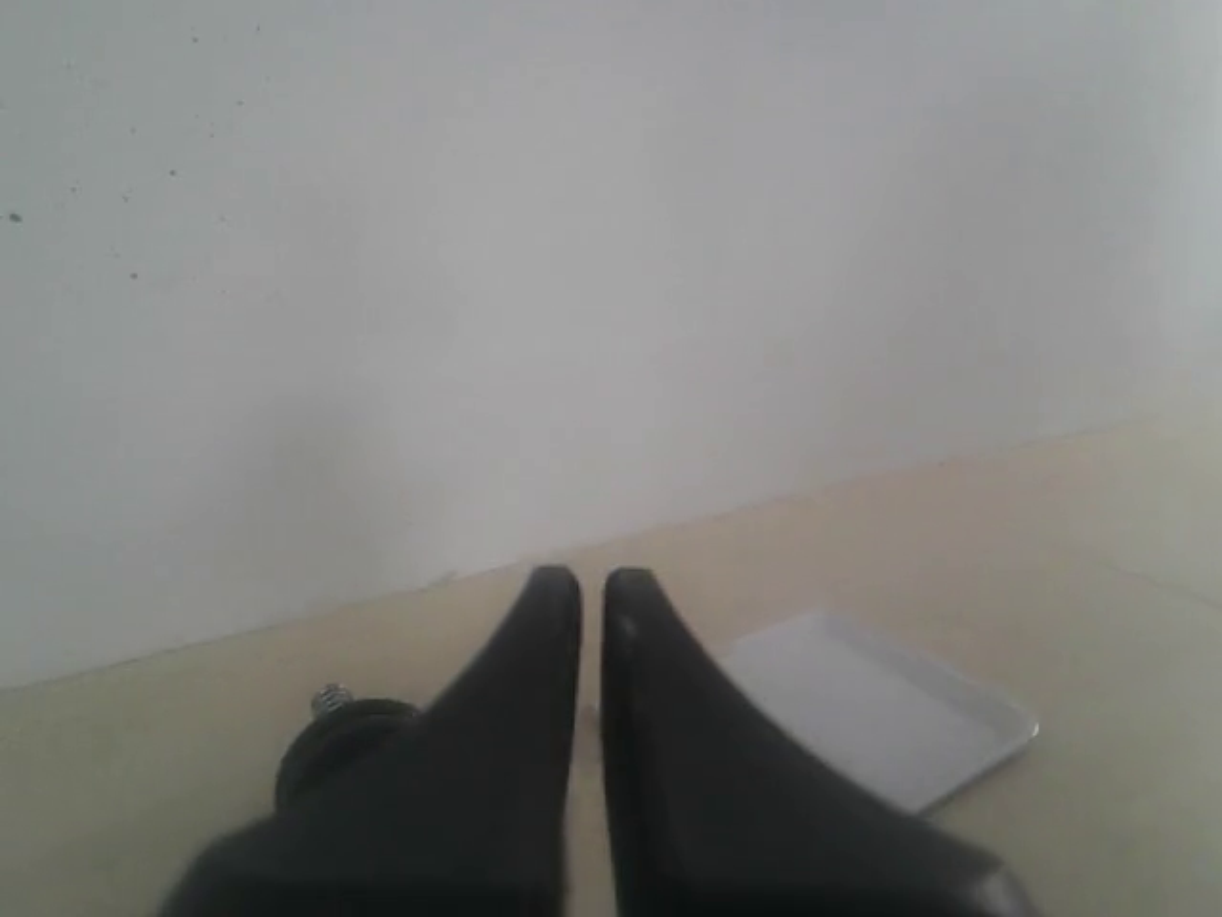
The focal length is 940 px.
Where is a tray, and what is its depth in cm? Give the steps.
Pixel: (879, 709)
Edge pixels: (738, 640), (989, 770)
Apparent span = sqrt((989 - 738)^2 + (770 - 640)^2) = 283 px
Physical span: about 19.2 cm
Depth = focal length * physical span / apparent span = 940 * 19.2 / 283 = 63.8 cm
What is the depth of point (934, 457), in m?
1.053
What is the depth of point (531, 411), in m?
0.786
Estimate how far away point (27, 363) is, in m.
0.597
